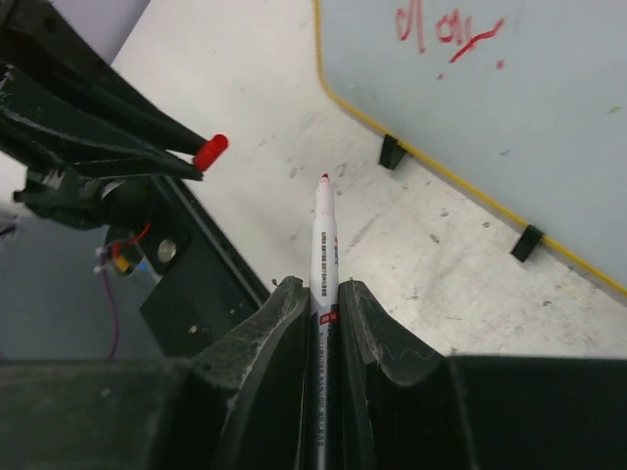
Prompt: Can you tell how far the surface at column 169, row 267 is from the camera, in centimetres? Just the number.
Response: 53.7

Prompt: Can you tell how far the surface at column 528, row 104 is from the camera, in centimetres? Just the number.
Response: 25.7

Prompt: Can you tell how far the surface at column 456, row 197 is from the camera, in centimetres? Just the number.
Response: 36.6

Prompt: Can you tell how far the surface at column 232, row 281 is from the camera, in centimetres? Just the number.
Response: 48.3

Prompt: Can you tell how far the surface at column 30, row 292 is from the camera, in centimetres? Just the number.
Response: 70.2

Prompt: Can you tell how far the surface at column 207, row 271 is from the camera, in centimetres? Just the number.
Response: 50.5

